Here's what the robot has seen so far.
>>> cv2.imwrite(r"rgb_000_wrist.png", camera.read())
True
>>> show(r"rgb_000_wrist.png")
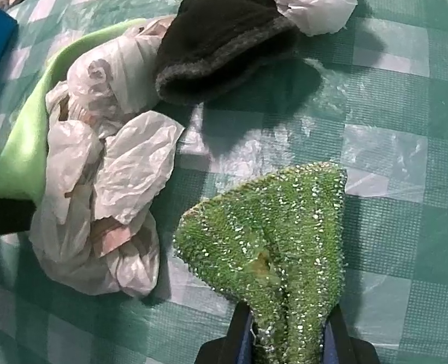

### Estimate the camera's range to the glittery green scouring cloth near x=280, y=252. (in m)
0.106 m

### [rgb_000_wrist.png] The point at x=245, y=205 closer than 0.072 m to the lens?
No

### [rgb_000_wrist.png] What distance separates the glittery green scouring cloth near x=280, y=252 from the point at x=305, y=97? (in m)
0.071 m

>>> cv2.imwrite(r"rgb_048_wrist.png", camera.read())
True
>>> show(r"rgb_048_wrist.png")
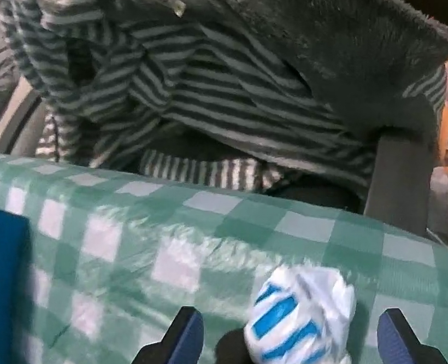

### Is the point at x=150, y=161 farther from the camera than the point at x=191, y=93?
Yes

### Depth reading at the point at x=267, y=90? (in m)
0.340 m

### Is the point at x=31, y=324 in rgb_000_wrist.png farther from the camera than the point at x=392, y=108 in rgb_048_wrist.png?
No

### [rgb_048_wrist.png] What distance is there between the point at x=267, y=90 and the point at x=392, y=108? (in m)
0.131 m

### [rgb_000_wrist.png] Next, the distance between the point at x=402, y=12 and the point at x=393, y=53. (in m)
0.029 m

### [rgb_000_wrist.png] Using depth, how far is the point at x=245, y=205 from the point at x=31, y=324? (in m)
0.154 m

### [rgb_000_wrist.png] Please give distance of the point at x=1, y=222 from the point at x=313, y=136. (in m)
0.146 m

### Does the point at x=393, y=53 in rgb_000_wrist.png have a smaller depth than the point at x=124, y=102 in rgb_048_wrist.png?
Yes

